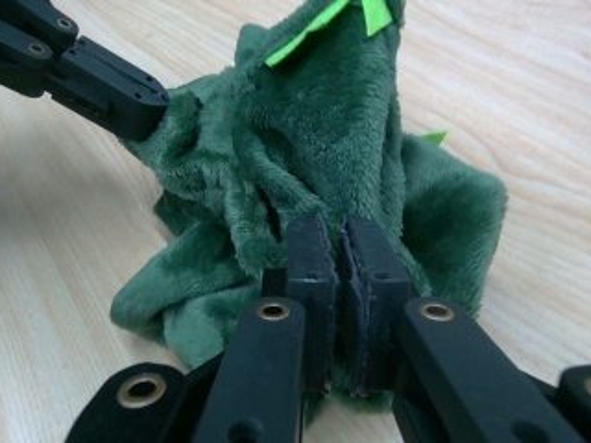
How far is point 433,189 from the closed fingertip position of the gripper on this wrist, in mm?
37

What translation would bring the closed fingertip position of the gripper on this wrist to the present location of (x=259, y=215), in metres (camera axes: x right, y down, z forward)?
(-0.019, -0.008, 0.006)

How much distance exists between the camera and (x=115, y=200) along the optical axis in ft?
0.739

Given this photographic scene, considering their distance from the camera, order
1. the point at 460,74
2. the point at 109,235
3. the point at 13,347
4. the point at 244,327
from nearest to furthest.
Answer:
the point at 244,327 → the point at 13,347 → the point at 109,235 → the point at 460,74

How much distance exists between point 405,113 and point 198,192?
13.5 cm

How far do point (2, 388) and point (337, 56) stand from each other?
189mm

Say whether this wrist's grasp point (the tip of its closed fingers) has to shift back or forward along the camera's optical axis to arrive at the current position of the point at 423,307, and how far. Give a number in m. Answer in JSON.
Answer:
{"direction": "back", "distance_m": 0.042}

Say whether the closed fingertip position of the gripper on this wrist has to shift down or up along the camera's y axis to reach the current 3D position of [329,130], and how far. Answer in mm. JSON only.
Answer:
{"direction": "up", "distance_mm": 32}

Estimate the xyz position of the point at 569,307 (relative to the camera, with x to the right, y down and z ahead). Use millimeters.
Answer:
(107, 33, 155)

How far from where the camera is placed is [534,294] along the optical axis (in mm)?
160

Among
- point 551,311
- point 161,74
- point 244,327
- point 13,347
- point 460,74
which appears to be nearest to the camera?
point 244,327

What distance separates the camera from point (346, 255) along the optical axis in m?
0.088

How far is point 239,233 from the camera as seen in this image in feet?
0.372

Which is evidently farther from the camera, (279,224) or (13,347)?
(13,347)

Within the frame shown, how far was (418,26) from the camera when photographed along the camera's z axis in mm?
281

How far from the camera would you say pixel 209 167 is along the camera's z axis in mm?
151

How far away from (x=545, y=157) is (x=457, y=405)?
190 mm

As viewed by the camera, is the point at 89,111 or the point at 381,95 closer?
the point at 381,95

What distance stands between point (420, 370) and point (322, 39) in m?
0.096

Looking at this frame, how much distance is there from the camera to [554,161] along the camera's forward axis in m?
0.196

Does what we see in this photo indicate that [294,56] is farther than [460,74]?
No

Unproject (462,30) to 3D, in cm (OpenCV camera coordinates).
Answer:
(11.3, -13.0, 27.1)

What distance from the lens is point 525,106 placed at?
221mm

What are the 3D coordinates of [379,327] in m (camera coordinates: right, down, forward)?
(0.016, 0.020, 0.074)

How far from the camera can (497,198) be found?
110 mm

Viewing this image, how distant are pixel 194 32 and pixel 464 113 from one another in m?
0.222
